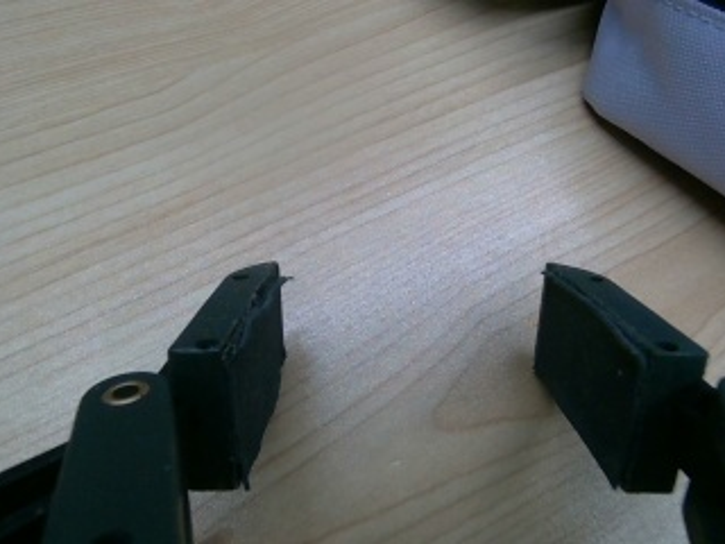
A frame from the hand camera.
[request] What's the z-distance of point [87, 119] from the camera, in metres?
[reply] 0.15
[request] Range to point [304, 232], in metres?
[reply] 0.13
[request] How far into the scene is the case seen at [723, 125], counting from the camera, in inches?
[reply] 5
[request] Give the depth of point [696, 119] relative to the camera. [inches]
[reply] 5
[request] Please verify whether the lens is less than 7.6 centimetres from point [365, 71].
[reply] No.
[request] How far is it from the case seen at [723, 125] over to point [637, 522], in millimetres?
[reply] 92
